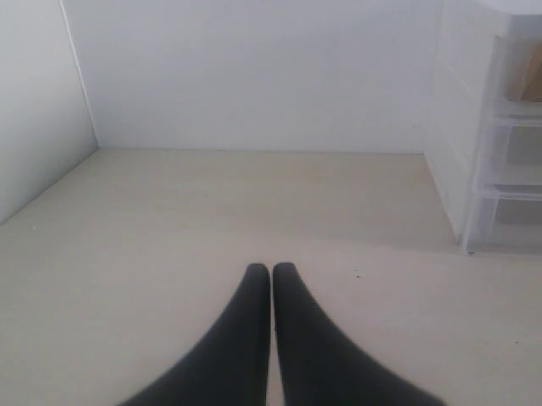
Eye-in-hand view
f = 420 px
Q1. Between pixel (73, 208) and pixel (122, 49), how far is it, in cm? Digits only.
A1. 26.8

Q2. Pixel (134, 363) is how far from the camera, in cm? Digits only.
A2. 33.9

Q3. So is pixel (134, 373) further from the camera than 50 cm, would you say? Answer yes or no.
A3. No

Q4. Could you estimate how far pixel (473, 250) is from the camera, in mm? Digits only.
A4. 449

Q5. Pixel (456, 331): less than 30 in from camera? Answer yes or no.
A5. Yes

